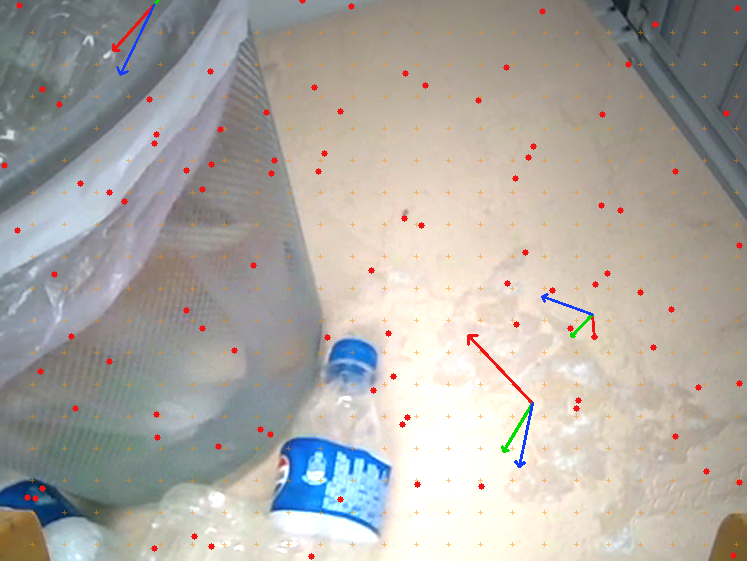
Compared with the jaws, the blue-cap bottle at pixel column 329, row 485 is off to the left.
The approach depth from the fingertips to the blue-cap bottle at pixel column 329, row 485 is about 20.2 centimetres.
